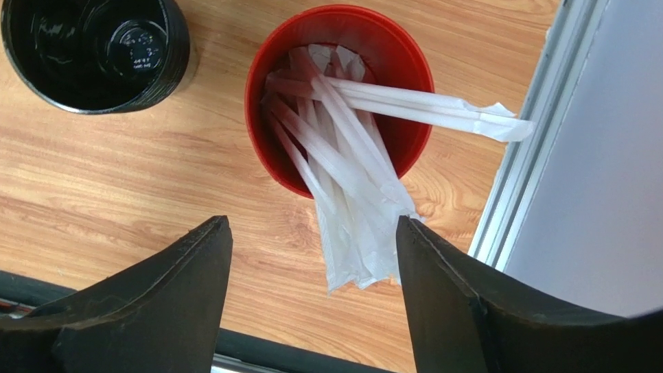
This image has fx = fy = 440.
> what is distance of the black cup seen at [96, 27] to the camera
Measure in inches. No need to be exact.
12 in
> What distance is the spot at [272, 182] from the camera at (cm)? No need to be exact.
40 cm
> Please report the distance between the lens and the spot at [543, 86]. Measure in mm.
411 mm
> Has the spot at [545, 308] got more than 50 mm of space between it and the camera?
Yes
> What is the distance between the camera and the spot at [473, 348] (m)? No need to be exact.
0.08 m
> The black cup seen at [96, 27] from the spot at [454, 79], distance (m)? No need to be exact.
0.29 m
